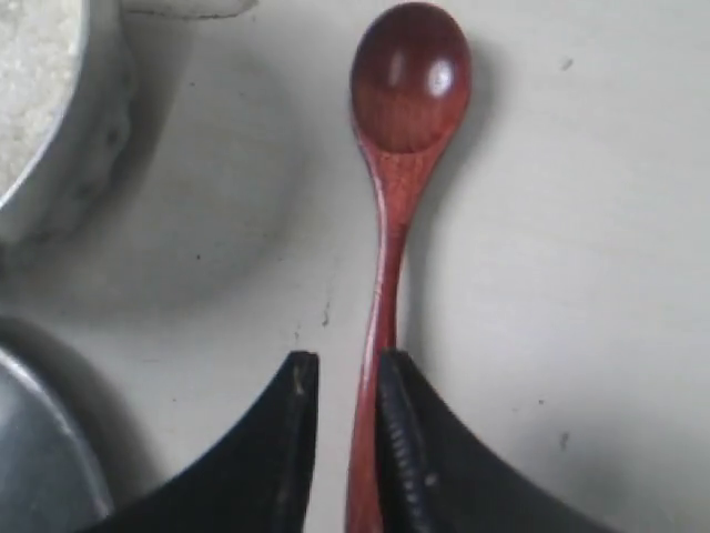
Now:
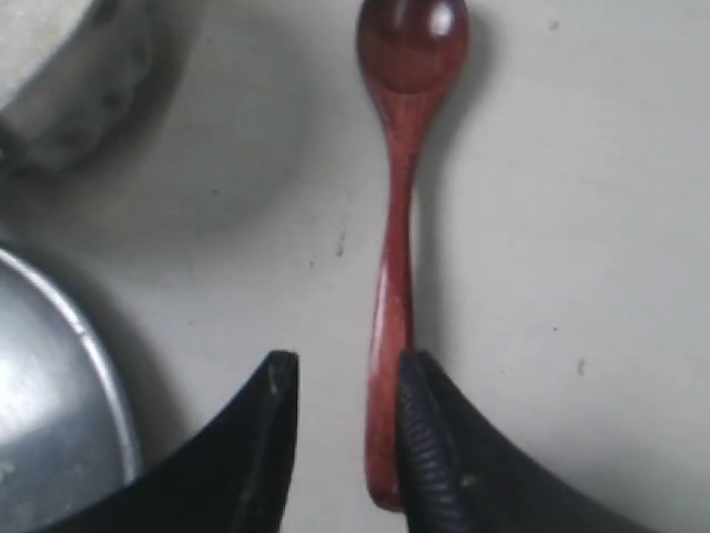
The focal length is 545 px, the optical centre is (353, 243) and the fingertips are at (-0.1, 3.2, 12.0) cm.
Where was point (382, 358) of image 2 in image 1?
[364, 442]
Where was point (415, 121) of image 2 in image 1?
[409, 185]
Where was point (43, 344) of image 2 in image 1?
[22, 427]
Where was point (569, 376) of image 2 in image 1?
[552, 450]
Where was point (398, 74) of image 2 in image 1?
[393, 131]
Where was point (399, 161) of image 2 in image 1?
[390, 230]
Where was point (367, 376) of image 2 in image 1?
[349, 465]
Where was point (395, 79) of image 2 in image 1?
[389, 136]
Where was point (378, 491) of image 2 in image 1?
out of view
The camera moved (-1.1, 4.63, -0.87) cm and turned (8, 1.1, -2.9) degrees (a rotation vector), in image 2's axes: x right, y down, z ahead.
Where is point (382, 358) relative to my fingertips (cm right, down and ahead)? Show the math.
Match in image 1: (364, 442)
Lens distortion: small
Corrected for the turn = (364, 442) rotated by (-8, -1.1, 2.9) degrees = (341, 534)
Disparity in y = 534 - 358 = 176 px
Pixels from centre = 534 - 243 = 291 px
Depth = (focal length × move down - pixels from centre × move ahead) / disparity = (545 × 4.63 - 291 × (-0.87)) / 176 = (2523.35 - (-253.17)) / 176 = 2776.52 / 176 = 15.8 cm
Right of the camera = (x - centre x) × depth / focal length = (382 - 353) × 15.8 / 545 = 0.8 cm
Down from the camera = (y - centre y) × depth / focal length = (358 - 243) × 15.8 / 545 = 3.3 cm
From the fingertips = (right, down, depth) - fingertips = (0.8, 3.3, 15.8) - (-0.1, 3.2, 12.0) = (0.9, 0.1, 3.8) cm
Would the fingertips close on that exact spot? no
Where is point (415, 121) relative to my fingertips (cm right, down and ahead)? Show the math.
Match in image 1: (409, 185)
Lens distortion: small
Corrected for the turn = (409, 185) rotated by (-8, -1.1, 2.9) degrees = (399, 264)
Disparity in y = 264 - 121 = 143 px
Pixels from centre = 264 - 243 = 21 px
Depth = (focal length × move down - pixels from centre × move ahead) / disparity = (545 × 4.63 - 21 × (-0.87)) / 143 = (2523.35 - (-18.27)) / 143 = 2541.62 / 143 = 17.8 cm
Right of the camera = (x - centre x) × depth / focal length = (415 - 353) × 17.8 / 545 = 2.0 cm
Down from the camera = (y - centre y) × depth / focal length = (121 - 243) × 17.8 / 545 = -4.0 cm
From the fingertips = (right, down, depth) - fingertips = (2.0, -4.0, 17.8) - (-0.1, 3.2, 12.0) = (2.1, -7.2, 5.8) cm
Would the fingertips close on that exact spot? no
